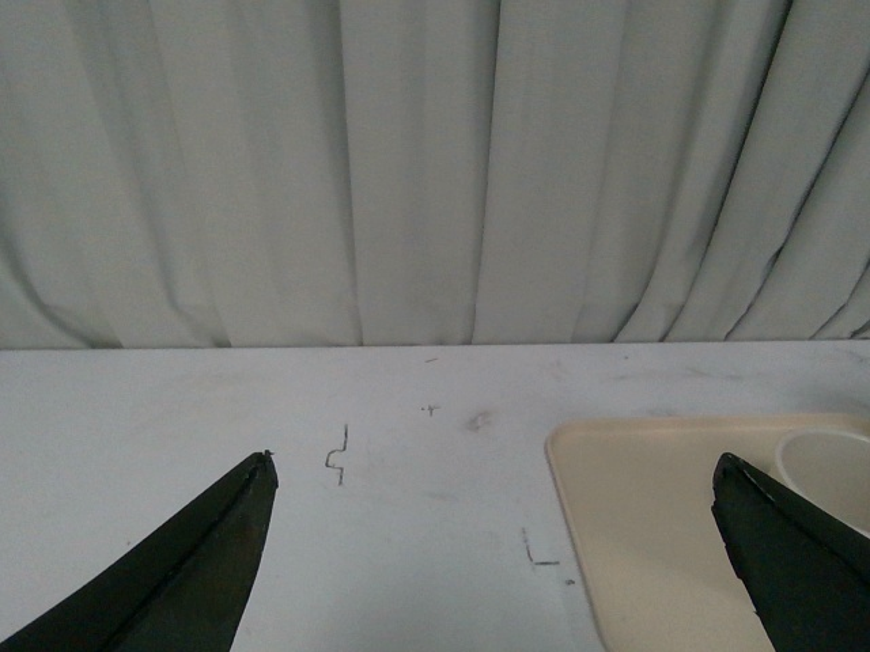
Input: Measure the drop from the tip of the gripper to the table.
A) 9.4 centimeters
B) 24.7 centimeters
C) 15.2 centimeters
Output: B
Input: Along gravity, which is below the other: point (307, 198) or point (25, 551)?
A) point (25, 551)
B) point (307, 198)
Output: A
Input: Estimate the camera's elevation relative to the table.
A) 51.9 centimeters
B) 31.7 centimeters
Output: B
